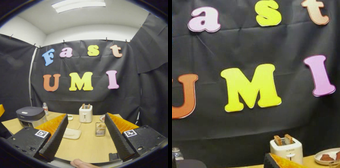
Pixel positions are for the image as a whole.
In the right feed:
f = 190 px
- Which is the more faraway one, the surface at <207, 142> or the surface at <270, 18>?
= surface at <270, 18>
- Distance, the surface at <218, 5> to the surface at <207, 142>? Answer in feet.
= 3.5
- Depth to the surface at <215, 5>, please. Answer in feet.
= 4.0
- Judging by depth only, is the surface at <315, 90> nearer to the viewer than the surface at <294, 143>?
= Nope.
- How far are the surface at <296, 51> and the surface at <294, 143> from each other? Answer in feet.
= 2.3
